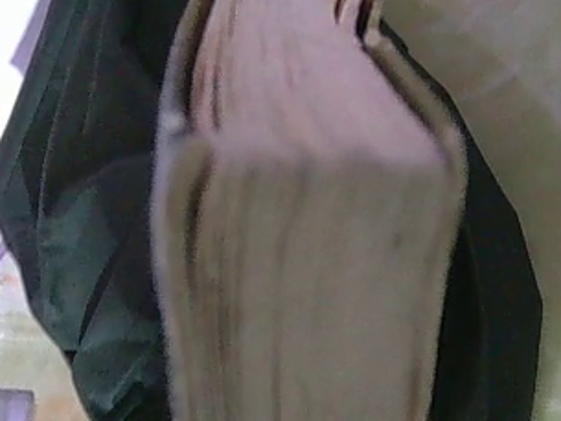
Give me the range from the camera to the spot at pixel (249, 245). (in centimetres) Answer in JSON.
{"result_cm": 5.3}
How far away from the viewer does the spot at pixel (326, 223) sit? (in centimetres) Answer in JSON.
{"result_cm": 5.3}
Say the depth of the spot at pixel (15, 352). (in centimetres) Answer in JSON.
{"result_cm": 67.5}
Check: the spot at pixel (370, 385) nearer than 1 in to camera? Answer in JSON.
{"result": false}
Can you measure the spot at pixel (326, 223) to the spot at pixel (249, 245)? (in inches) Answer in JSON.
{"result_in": 0.2}
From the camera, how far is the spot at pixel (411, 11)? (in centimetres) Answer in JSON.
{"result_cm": 33.5}
